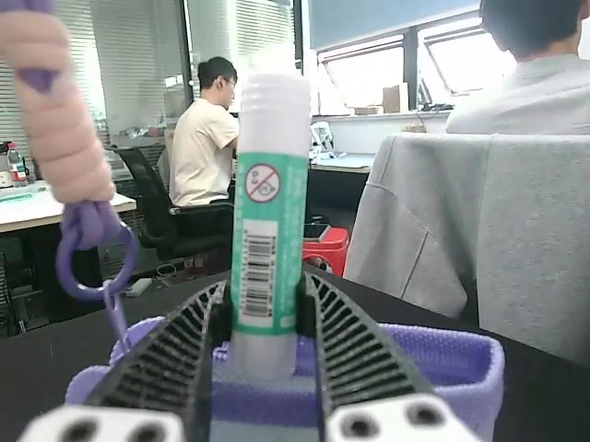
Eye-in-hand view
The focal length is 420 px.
the point at 430,96 z distance from camera:
280 cm
depth to the point at 467,267:
64 cm
the glue stick at 269,231 or the point at 214,46 in front:
The glue stick at 269,231
the point at 298,125 range from camera:
12 cm
the point at 429,31 z distance from camera:
272 cm
measured depth of the point at 132,63:
289 cm
camera range to the point at 243,410:
12 cm
